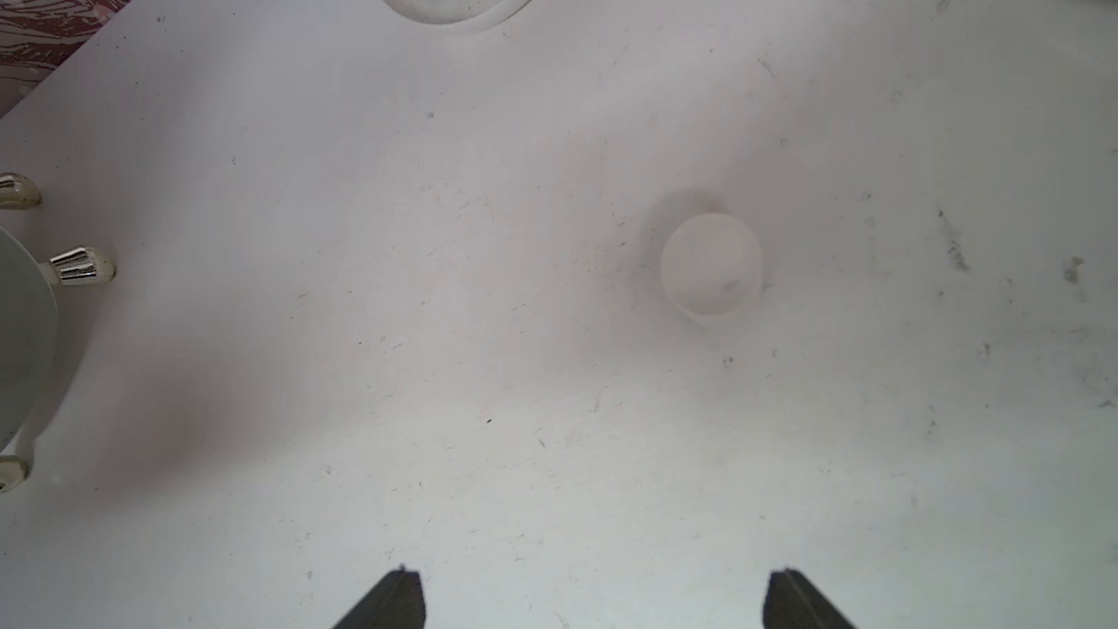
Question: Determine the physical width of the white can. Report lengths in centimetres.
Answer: 3.4 centimetres

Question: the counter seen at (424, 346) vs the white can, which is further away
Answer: The counter

